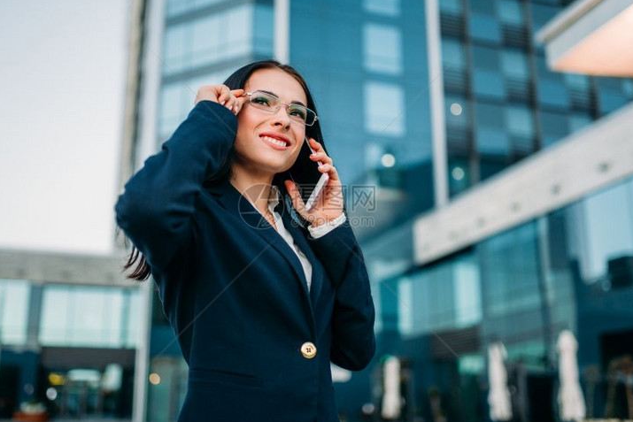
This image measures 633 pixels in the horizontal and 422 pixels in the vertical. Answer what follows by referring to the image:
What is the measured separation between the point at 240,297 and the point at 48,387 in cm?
3531

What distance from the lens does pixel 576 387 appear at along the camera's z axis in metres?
17.4

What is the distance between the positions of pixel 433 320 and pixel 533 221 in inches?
314

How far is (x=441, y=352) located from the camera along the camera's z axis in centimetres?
2857

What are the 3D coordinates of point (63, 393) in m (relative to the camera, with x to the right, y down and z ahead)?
(-13.21, 9.52, 35.61)

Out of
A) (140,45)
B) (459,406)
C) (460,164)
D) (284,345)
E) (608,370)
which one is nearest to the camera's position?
(284,345)

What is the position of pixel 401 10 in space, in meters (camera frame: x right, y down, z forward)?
(4.12, -9.75, 33.22)

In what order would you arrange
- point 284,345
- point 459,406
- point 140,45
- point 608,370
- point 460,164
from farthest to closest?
1. point 140,45
2. point 460,164
3. point 459,406
4. point 608,370
5. point 284,345

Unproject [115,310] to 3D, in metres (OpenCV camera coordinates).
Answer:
(-9.89, 4.92, 33.60)

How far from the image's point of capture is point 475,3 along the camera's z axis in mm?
34854

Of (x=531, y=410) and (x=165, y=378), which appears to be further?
(x=165, y=378)

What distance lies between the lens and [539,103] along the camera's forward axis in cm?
3408

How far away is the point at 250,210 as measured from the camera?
1.75 m

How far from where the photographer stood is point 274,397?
1.48m

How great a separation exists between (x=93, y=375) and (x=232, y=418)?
37.0m

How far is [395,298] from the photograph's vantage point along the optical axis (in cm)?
2993

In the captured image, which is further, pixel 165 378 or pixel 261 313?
pixel 165 378

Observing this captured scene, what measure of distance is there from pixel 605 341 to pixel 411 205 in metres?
11.9

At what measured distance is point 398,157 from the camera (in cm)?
3107

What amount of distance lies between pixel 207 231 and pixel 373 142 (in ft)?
94.7

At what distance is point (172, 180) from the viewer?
1461mm

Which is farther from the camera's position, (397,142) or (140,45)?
(140,45)

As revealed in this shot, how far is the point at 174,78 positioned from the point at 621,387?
22489mm
